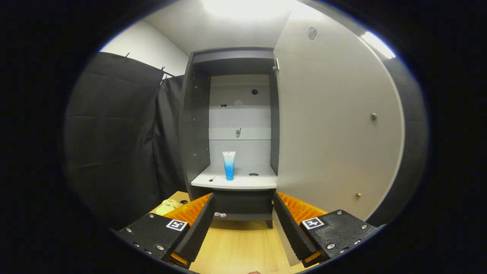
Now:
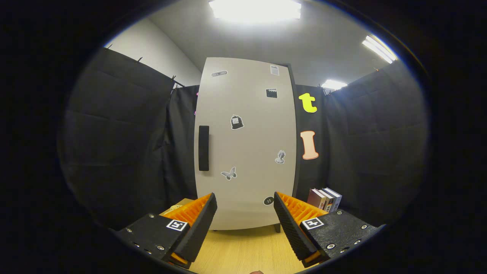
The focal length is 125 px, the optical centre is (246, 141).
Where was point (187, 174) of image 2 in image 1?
[179, 166]
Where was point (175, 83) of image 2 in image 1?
[165, 73]
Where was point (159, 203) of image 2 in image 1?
[154, 198]
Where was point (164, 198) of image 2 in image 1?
[158, 192]
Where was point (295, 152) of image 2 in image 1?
moved
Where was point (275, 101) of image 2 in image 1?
moved
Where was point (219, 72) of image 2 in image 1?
moved
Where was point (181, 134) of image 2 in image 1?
[171, 125]
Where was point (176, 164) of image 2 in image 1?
[167, 157]
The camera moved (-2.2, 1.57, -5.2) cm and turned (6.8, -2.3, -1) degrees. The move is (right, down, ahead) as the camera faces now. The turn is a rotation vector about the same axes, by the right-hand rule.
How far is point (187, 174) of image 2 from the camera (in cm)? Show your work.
Match in image 1: (179, 166)
Lens distortion: too large to triangulate
Depth ≈ 97.6 cm
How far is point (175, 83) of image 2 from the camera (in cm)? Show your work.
Match in image 1: (165, 73)
Lens distortion: too large to triangulate
Depth ≈ 126.0 cm
